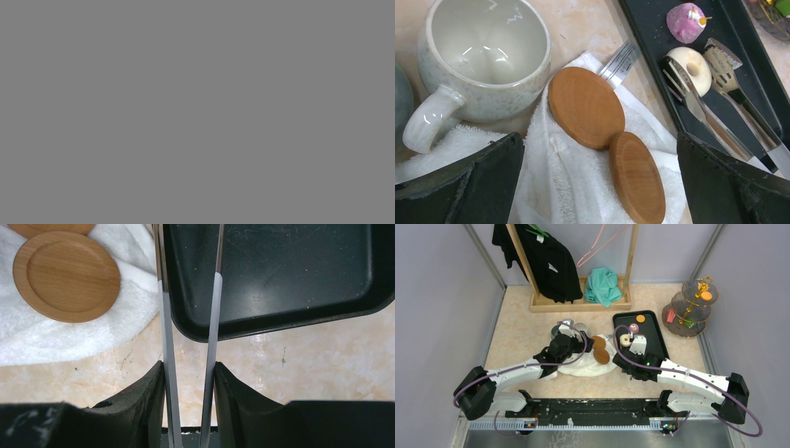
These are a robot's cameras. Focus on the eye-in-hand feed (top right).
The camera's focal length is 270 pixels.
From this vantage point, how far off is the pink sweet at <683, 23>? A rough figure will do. 0.35 m
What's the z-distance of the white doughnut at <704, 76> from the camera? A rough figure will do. 0.33 m
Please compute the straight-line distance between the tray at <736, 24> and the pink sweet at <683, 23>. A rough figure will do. 0.15 m
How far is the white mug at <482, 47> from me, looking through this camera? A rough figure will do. 0.25 m
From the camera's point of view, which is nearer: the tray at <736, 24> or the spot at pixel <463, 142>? the spot at pixel <463, 142>
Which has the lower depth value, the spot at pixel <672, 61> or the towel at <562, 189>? the towel at <562, 189>
